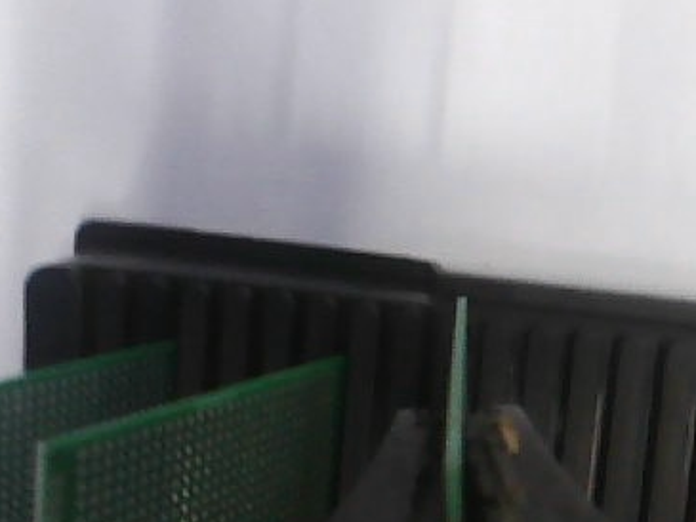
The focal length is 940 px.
Query: Is distance camera to the spot at (555, 202) smaller than 0.1 metres? Answer yes or no.
Result: No
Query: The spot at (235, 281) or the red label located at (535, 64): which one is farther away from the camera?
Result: This image doesn't seem to have a red label in it.
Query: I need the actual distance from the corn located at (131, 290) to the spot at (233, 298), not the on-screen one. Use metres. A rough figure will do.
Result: The camera can't see the corn from here.
